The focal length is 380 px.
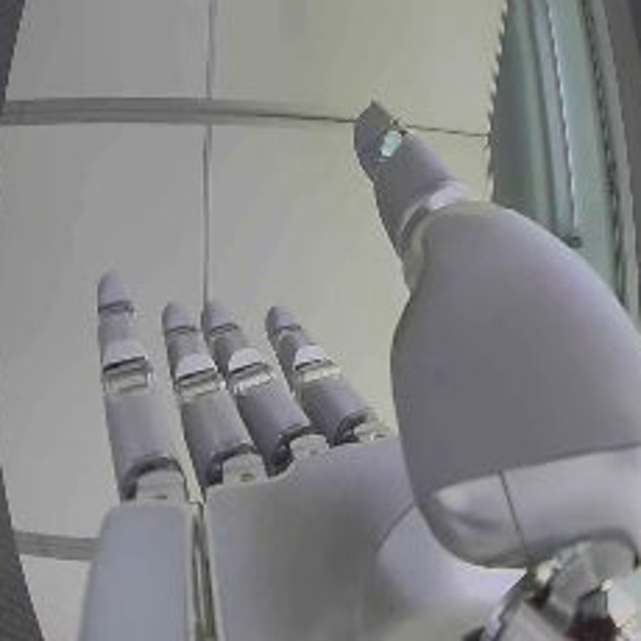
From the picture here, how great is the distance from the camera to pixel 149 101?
939 millimetres

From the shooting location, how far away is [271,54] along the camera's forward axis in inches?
38.37

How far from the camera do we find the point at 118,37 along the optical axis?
0.867 m

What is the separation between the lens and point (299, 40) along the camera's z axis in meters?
0.967

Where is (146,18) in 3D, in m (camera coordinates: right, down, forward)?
(-0.524, -0.634, 0.872)

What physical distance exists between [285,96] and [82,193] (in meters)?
0.633

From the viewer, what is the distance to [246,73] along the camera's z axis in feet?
3.211

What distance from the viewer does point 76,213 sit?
95.9cm

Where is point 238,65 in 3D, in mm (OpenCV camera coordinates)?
(-255, -560, 965)

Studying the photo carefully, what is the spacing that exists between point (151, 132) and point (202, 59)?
215mm

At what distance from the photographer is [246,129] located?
101.9 cm

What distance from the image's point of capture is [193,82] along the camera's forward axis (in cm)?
95.6

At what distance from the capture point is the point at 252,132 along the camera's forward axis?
3.349 feet

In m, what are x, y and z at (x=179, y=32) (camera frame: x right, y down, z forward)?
(-0.426, -0.615, 0.906)
